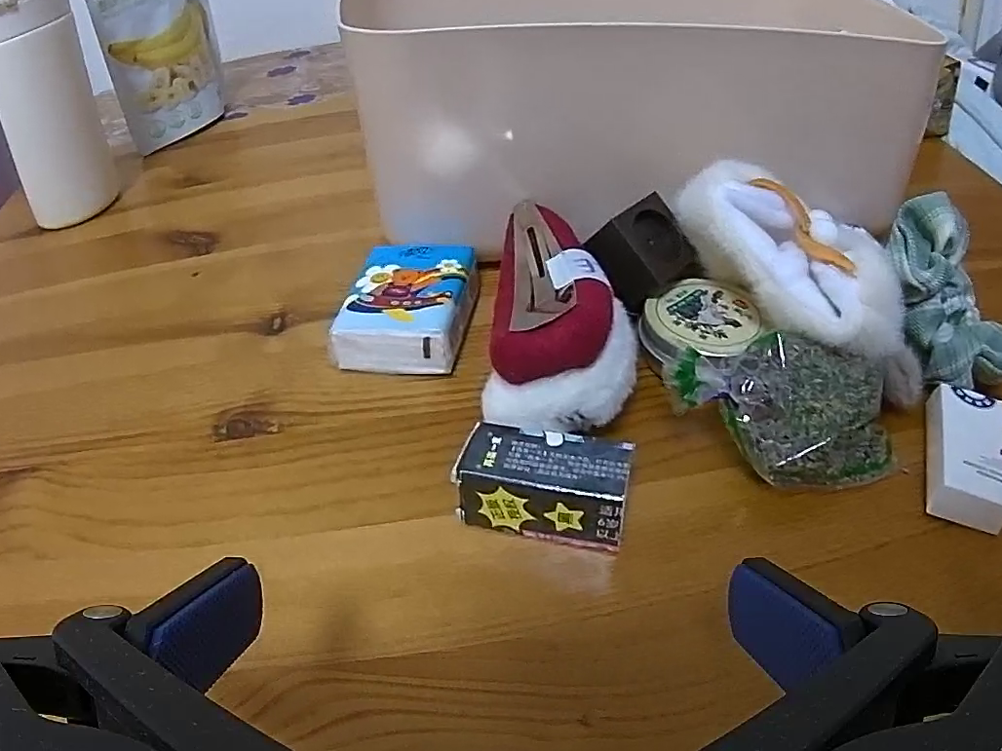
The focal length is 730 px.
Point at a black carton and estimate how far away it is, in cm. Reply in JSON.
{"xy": [545, 487], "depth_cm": 21.1}
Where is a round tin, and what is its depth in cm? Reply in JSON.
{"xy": [701, 321], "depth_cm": 26.9}
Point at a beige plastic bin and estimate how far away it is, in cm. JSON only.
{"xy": [635, 86], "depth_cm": 26.5}
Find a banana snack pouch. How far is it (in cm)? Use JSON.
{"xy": [163, 42], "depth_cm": 46.0}
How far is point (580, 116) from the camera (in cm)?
27.4
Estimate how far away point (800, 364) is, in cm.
23.0
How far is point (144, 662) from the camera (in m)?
0.08
